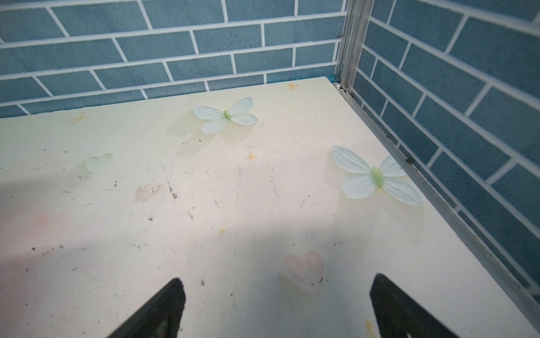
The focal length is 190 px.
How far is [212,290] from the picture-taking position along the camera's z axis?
16.2 cm

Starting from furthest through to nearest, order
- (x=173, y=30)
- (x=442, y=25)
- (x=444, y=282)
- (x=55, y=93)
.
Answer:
(x=55, y=93) → (x=173, y=30) → (x=442, y=25) → (x=444, y=282)

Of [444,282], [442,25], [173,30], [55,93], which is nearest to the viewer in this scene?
[444,282]

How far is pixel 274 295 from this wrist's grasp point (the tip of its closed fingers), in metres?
0.077

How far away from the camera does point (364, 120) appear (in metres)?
0.324

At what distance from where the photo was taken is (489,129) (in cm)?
19.9

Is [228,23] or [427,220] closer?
[427,220]

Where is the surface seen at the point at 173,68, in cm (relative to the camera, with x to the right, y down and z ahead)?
(-18.1, -18.2, 34.8)

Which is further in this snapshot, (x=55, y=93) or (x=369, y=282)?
(x=55, y=93)

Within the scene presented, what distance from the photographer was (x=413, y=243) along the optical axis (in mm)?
184

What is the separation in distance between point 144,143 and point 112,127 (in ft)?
0.269

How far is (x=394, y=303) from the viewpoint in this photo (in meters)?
0.074

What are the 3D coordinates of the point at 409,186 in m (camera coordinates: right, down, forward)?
(0.164, 0.013, 0.227)

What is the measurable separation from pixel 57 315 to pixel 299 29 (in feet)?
1.442

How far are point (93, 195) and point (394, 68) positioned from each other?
45.5 centimetres

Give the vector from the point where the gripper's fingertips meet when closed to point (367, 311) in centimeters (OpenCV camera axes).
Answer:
(7.5, 5.0, 5.5)

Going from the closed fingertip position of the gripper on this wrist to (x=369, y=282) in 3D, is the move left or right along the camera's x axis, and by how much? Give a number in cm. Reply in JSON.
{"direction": "right", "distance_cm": 8.3}

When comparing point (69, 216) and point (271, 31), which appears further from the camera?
point (271, 31)

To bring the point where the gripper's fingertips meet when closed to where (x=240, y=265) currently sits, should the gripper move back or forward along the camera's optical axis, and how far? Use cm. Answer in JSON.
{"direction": "forward", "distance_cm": 7.9}

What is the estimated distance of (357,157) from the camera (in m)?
0.258

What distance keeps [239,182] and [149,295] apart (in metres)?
0.130

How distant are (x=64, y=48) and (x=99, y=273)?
0.360m

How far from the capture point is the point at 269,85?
1.273ft

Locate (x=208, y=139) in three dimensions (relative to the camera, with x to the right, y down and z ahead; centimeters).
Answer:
(-9.6, -5.0, 28.6)

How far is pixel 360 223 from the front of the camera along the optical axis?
0.198 meters

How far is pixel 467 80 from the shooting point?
210 millimetres

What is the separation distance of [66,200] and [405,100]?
1.557ft
